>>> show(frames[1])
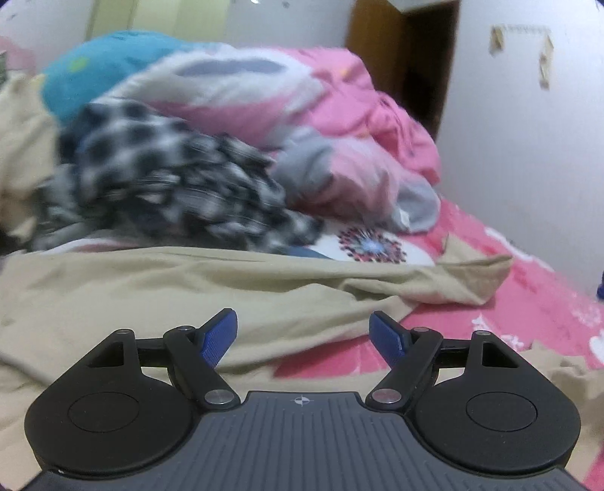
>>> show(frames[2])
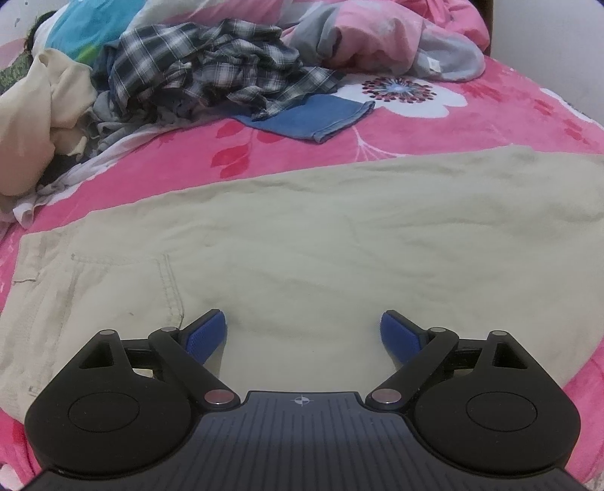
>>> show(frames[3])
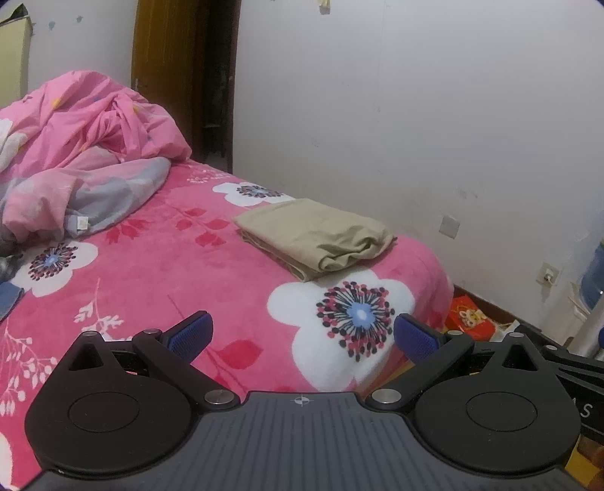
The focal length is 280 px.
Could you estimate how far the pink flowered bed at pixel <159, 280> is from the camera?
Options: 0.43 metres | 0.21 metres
0.43 metres

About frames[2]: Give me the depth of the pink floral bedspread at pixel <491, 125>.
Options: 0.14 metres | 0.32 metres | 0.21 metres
0.32 metres

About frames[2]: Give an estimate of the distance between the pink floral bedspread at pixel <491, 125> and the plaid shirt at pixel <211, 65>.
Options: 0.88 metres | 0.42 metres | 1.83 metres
0.42 metres

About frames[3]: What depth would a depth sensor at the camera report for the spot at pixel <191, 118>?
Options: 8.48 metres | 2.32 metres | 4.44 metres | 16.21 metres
2.32 metres

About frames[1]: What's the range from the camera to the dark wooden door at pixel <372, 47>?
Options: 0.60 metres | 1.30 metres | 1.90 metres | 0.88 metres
1.90 metres

